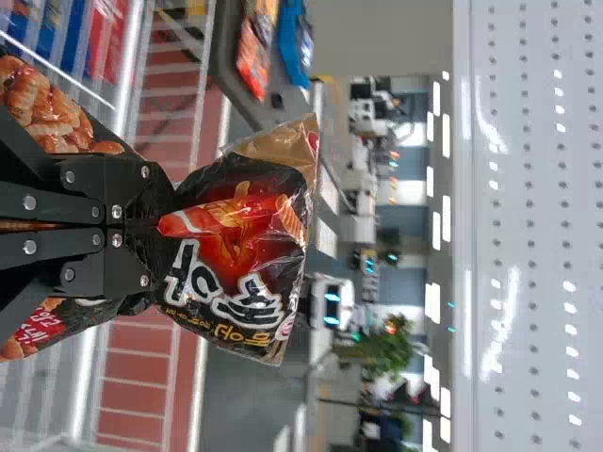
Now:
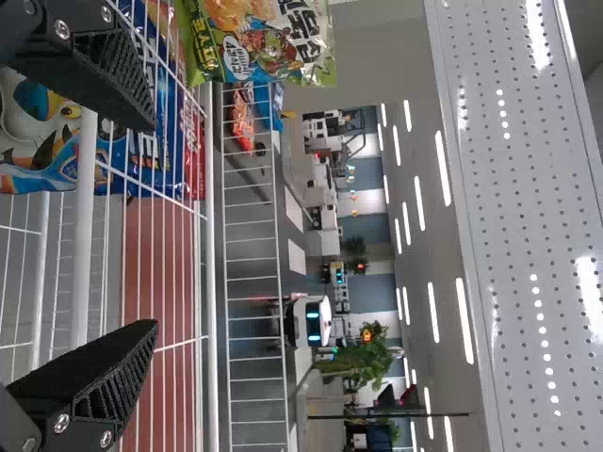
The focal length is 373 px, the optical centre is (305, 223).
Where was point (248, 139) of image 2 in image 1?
[258, 84]
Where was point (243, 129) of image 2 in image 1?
[251, 68]
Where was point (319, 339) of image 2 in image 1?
[337, 322]
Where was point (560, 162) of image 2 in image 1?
out of view
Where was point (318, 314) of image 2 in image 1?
[337, 297]
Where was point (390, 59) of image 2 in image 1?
[440, 18]
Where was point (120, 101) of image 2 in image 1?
moved
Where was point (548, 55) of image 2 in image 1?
out of view
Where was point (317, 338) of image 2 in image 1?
[334, 321]
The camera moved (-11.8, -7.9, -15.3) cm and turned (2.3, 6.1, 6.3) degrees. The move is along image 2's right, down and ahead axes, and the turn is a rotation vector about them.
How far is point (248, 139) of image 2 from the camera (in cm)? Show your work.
In image 1: (258, 84)
Lens distortion: small
Without the rotation = (258, 84) rotated by (-2.3, -6.1, -6.3) degrees = (204, 106)
Shift in x = 204 - 248 = -44 px
Pixels from centre = 204 - 305 = -101 px
Depth = (focal length * move right - pixels from centre * move ahead) / shift = (373 * (-11.8) - (-101) * (-15.3)) / (-44) = (-4401.4 - 1545.3) / (-44) = -5946.7 / (-44) = 135.2 cm
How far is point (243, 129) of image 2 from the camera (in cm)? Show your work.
In image 1: (251, 68)
Lens distortion: small
Without the rotation = (251, 68) rotated by (-2.3, -6.1, -6.3) degrees = (195, 91)
Shift in x = 195 - 243 = -48 px
Pixels from centre = 195 - 305 = -110 px
Depth = (focal length * move right - pixels from centre * move ahead) / shift = (373 * (-11.8) - (-110) * (-15.3)) / (-48) = (-4401.4 - 1683) / (-48) = -6084.4 / (-48) = 126.8 cm
